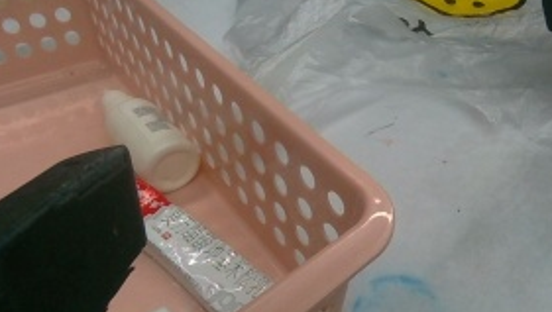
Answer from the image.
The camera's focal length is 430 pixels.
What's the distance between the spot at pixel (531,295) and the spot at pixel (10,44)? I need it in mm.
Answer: A straight line from the spot at pixel (531,295) to the spot at pixel (10,44) would be 334 mm long.
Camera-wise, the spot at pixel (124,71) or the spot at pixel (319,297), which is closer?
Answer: Depth-wise, of the spot at pixel (124,71) and the spot at pixel (319,297), the nearer is the spot at pixel (319,297).
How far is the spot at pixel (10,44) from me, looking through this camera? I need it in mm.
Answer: The image puts the spot at pixel (10,44) at a depth of 297 mm.
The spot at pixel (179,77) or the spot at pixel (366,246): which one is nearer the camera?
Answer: Comparing the spot at pixel (179,77) and the spot at pixel (366,246), the smaller distance from the camera belongs to the spot at pixel (366,246).
